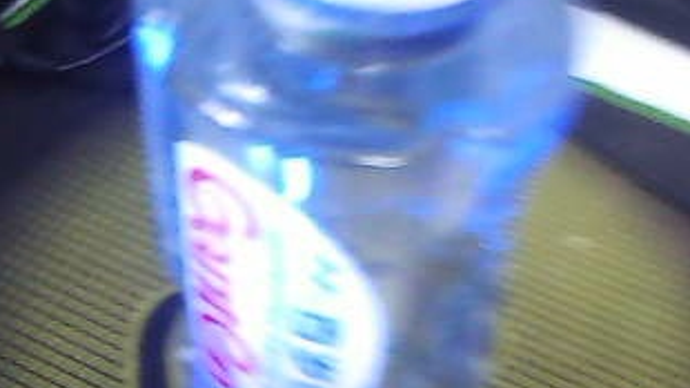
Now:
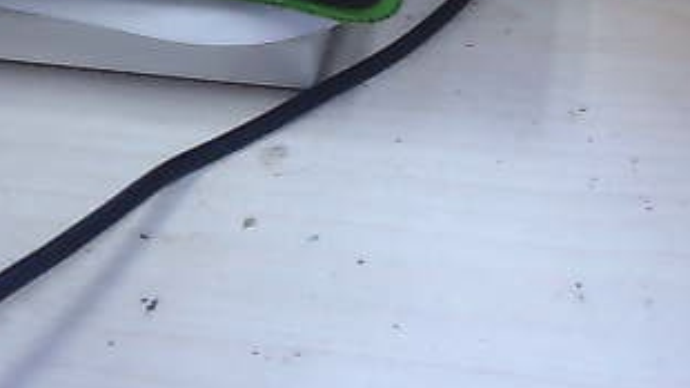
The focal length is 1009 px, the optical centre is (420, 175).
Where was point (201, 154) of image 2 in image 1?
out of view
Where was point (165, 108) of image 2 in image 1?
out of view
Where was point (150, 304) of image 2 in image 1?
out of view
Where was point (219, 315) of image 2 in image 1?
out of view
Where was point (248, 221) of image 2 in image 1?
out of view
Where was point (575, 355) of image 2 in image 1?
out of view
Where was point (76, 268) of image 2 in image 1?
out of view
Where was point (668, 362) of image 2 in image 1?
out of view
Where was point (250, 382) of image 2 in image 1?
out of view
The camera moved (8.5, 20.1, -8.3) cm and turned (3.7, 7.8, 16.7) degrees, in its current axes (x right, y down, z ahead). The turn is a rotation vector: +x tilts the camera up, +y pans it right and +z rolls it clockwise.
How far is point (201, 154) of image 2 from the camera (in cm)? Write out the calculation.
In image 1: out of view, so can't triangulate
Depth by eye ≈ 31.1 cm
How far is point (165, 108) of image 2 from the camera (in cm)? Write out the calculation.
In image 1: out of view, so can't triangulate
Depth by eye ≈ 32.8 cm
